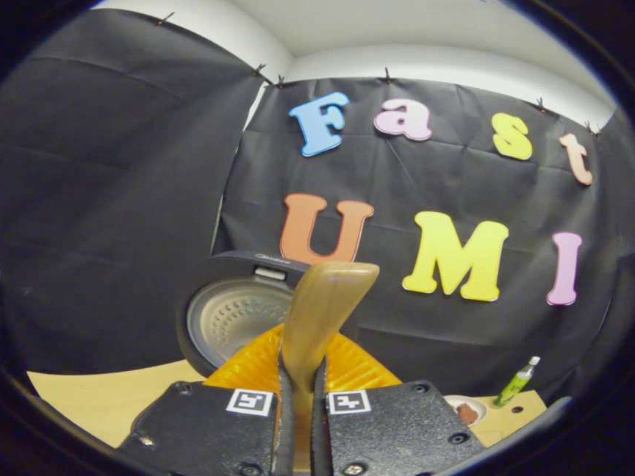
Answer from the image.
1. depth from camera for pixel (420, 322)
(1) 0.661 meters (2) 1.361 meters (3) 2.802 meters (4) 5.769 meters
(1)
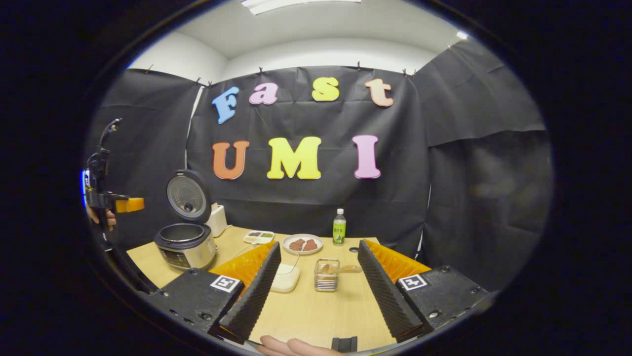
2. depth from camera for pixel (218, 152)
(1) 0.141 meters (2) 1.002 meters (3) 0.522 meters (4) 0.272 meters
(2)
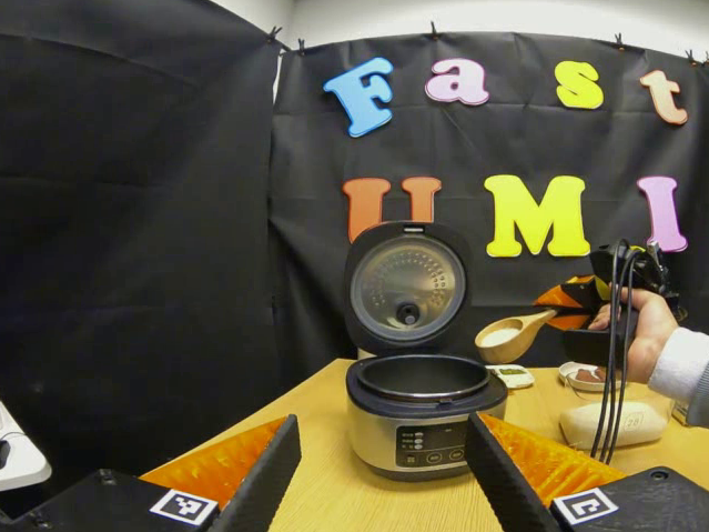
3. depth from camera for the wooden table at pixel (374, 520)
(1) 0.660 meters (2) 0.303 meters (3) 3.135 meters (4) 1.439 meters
(2)
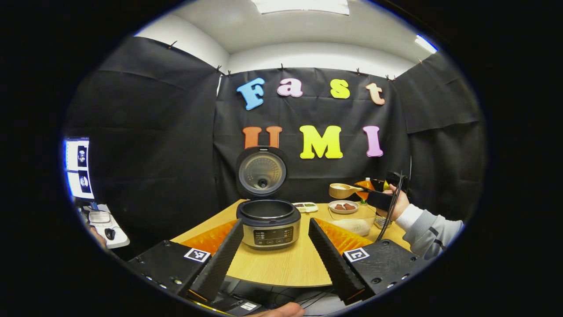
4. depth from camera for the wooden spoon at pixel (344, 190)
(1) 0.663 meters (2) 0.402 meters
(2)
